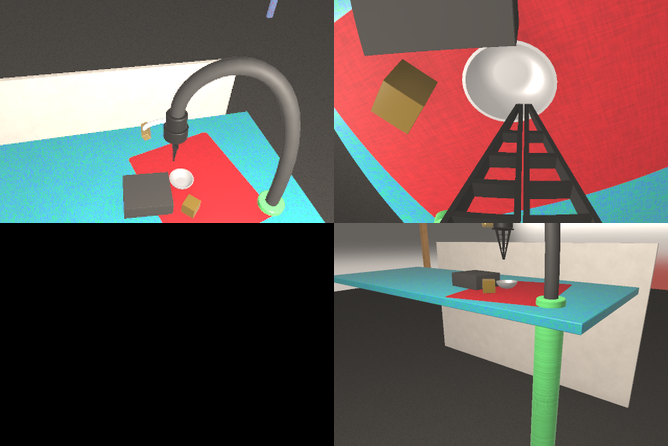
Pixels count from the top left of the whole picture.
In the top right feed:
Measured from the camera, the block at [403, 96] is 0.223 metres away.
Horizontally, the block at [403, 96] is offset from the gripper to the left.
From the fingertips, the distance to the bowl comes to 0.113 metres.
